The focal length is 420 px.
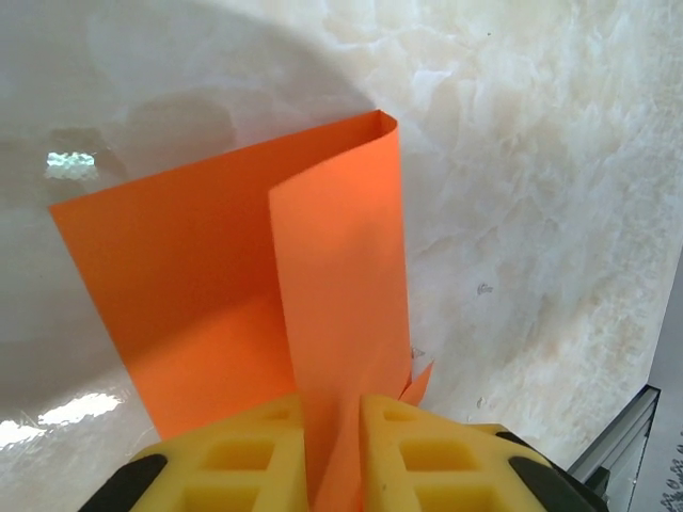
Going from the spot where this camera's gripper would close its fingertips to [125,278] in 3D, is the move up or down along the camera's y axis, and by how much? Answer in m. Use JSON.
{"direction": "up", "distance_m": 0.030}

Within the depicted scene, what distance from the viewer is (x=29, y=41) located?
7.7cm

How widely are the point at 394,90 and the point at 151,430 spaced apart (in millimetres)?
126

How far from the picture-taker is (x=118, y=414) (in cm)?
10.4

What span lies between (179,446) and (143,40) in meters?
0.08

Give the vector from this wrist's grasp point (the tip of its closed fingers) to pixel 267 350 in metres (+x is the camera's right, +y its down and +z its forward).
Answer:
(-0.021, -0.007, 0.034)

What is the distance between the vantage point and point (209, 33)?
9.7 centimetres

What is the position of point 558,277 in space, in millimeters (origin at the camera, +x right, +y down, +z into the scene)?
(143, 12, 266)

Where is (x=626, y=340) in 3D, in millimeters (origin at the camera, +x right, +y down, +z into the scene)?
(294, 82, 417)

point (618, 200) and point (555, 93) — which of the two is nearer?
point (555, 93)

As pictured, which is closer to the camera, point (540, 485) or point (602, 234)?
point (540, 485)

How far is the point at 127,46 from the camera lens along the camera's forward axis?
0.09 m

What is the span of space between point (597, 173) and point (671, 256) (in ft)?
0.95

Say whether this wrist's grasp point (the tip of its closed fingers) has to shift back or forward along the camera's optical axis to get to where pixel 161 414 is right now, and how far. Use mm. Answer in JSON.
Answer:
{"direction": "forward", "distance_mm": 17}

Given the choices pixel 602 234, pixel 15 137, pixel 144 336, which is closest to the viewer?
pixel 15 137

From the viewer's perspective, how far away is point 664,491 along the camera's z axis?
2.025ft

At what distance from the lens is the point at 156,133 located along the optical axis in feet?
0.31

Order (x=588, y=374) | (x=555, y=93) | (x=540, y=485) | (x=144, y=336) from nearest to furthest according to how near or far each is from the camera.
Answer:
1. (x=540, y=485)
2. (x=144, y=336)
3. (x=555, y=93)
4. (x=588, y=374)

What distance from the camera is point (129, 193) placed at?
0.307ft

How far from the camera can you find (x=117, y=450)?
0.11 meters

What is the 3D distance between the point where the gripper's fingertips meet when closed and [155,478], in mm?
44

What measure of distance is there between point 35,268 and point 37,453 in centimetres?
4.4

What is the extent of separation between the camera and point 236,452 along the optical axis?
71 millimetres

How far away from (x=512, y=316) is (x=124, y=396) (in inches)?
7.94

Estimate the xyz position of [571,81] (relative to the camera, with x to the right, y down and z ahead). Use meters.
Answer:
(0.124, -0.093, 0.218)

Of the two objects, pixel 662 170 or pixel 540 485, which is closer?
pixel 540 485

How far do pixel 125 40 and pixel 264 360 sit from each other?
89mm
